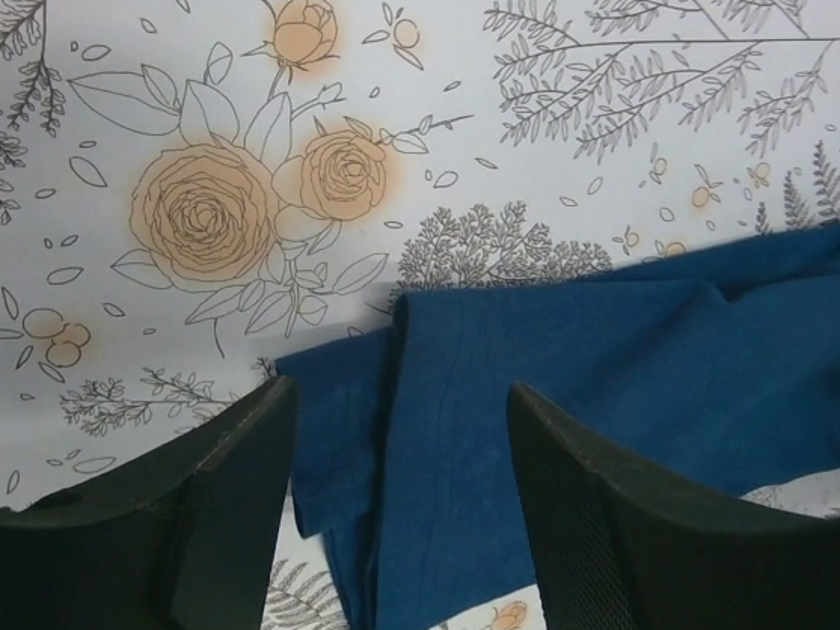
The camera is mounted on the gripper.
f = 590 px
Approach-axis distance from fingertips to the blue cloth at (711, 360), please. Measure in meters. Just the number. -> 0.054
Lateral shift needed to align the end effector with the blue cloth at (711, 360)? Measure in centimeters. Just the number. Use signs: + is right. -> 12.2
